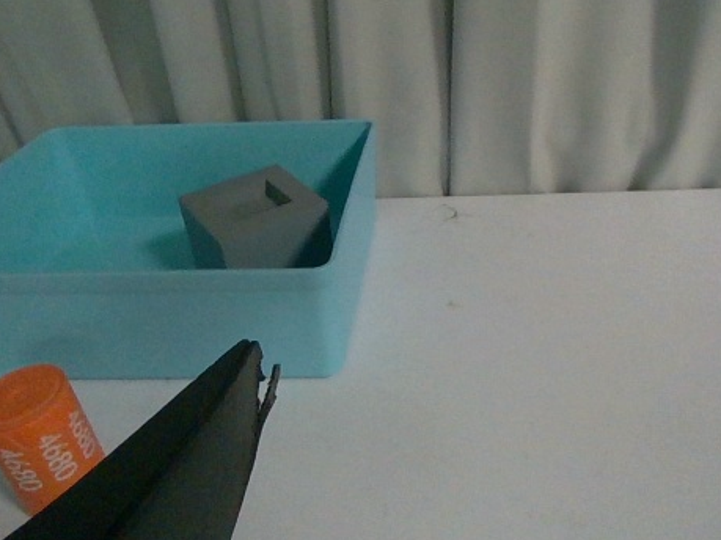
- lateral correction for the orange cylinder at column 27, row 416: left
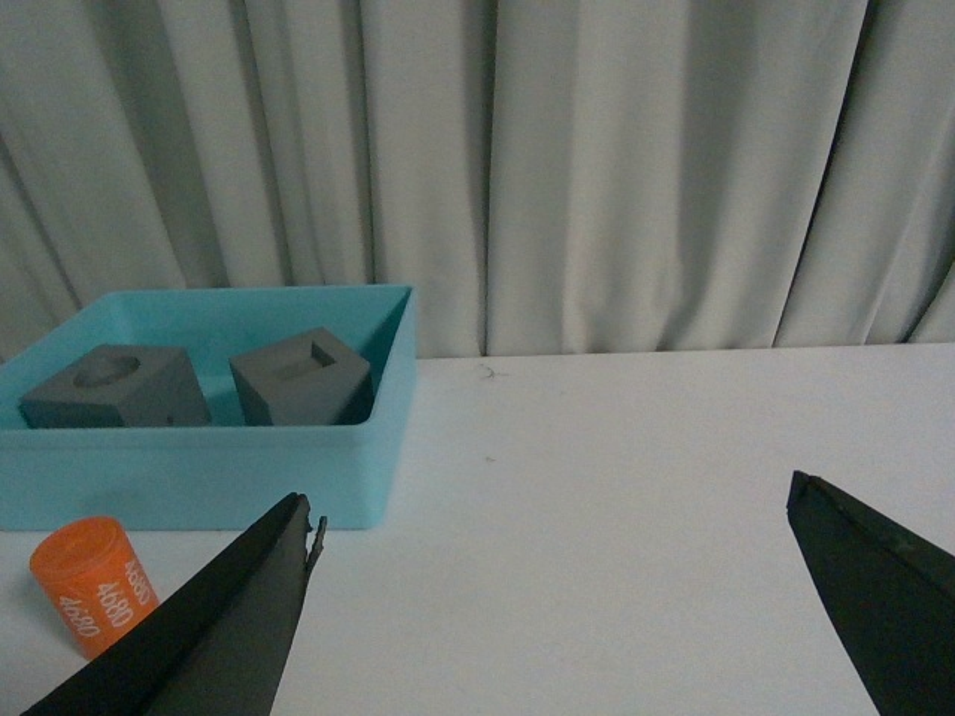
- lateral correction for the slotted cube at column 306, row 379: left
